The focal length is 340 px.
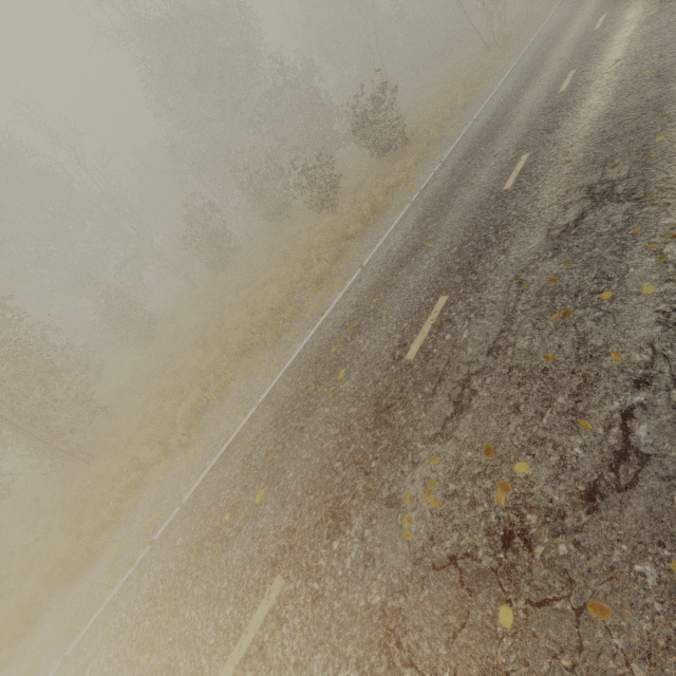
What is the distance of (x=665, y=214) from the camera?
460 cm

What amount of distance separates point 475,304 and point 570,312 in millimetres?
1399

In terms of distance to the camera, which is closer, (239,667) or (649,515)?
(649,515)

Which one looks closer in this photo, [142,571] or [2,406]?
[142,571]

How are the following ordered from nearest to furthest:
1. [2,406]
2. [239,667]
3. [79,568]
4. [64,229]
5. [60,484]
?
[239,667]
[79,568]
[2,406]
[60,484]
[64,229]

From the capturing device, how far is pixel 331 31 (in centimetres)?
3170

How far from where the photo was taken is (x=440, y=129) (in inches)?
619

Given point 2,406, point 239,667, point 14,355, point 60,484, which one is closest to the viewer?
point 239,667

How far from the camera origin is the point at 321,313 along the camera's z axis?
9555mm

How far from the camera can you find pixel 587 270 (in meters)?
4.69

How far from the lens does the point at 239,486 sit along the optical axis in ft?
19.5

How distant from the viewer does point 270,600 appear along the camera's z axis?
13.2ft

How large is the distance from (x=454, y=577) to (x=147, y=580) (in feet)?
17.6

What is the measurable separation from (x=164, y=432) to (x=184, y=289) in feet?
76.5

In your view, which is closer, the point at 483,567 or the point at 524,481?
the point at 483,567

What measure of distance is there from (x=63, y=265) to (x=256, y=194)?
1451cm

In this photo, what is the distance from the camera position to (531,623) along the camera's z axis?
2637 millimetres

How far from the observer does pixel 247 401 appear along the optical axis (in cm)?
853

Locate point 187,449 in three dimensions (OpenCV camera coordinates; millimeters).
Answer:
(-3869, 2864, 8688)

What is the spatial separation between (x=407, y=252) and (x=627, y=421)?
6088 millimetres

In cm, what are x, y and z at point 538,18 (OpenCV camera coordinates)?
(1241, -1981, 2095)

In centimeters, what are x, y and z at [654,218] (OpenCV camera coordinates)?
(438, -166, 468)

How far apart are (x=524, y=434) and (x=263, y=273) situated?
45.4 feet
